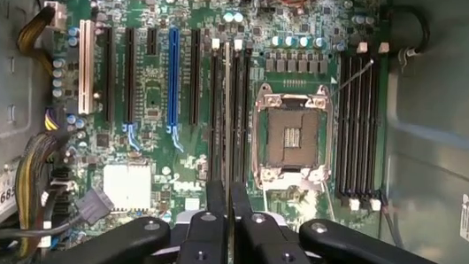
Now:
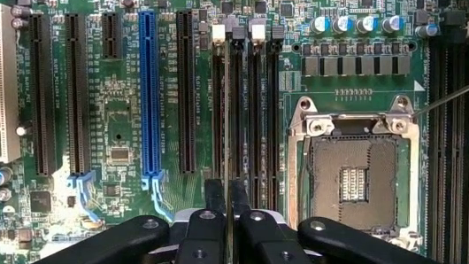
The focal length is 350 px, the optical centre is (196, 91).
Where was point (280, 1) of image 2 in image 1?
[252, 25]
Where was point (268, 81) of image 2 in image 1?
[243, 73]
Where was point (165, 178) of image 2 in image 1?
[180, 129]
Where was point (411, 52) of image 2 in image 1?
[330, 60]
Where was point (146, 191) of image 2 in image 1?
[169, 134]
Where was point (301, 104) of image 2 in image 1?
[263, 87]
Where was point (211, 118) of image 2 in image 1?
[209, 93]
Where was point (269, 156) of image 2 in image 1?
[242, 118]
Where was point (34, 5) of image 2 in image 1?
[105, 21]
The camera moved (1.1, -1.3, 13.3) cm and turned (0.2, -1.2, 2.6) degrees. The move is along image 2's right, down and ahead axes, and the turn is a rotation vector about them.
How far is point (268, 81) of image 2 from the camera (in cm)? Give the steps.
In image 1: (243, 73)
Lens distortion: small
Corrected for the turn = (243, 73) rotated by (-0.2, 1.2, -2.6) degrees = (250, 72)
Disparity in x = 250 - 268 = -18 px
Pixels from centre = 250 - 196 = 54 px
Depth = (focal length * move right - pixels from centre * move ahead) / disparity = (350 * 1.1 - 54 * 13.3) / (-18) = (385 - 718.2) / (-18) = -333.2 / (-18) = 18.5 cm
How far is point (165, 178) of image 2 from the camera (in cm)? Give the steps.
In image 1: (180, 129)
Lens distortion: small
Corrected for the turn = (180, 129) rotated by (-0.2, 1.2, -2.6) degrees = (189, 131)
Disparity in y = 131 - 178 = -47 px
Pixels from centre = 131 - 91 = 40 px
Depth = (focal length * move down - pixels from centre * move ahead) / disparity = (350 * (-1.3) - 40 * 13.3) / (-47) = (-455 - 532) / (-47) = -987 / (-47) = 21.0 cm
